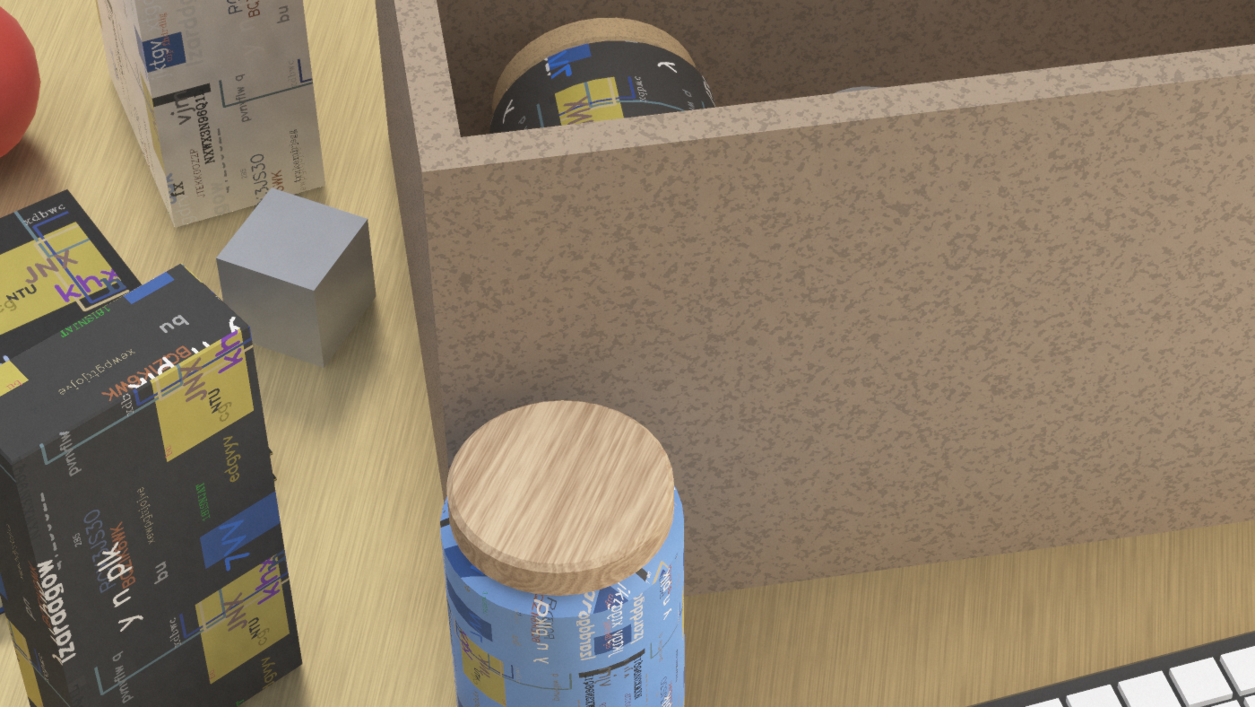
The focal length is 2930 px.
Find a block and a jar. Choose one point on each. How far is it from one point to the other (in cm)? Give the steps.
Block: at (298, 275), depth ≈ 110.1 cm
Jar: at (564, 562), depth ≈ 89.3 cm
Gap in the image plane ≈ 14.0 cm
Depth gap = 110.1 - 89.3 = 20.8 cm
Total distance = √(gap in the image plane² + depth gap²) = √(14.0² + 20.8²) = 25.1 cm
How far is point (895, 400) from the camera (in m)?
0.988
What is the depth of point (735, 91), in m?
1.210
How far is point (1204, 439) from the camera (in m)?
1.029
